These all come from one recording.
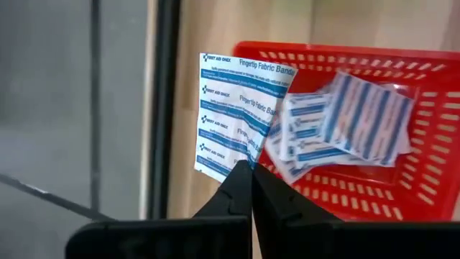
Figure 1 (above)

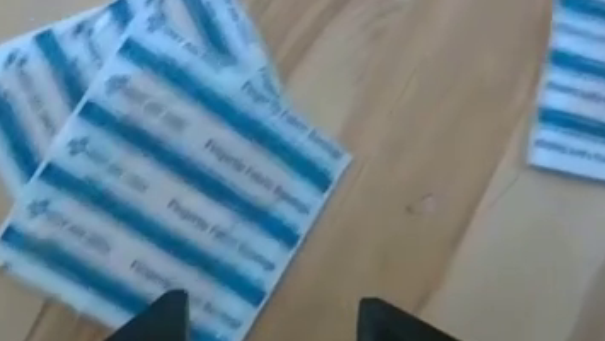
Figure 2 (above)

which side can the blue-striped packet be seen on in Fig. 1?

right

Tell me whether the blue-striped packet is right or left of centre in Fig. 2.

left

